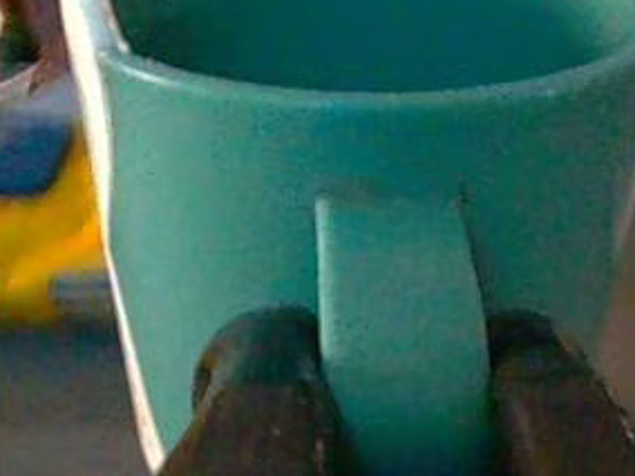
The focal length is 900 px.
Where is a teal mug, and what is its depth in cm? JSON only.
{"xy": [383, 135], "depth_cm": 8.7}
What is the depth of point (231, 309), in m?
0.106
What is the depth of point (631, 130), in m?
0.104
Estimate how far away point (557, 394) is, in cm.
7.2
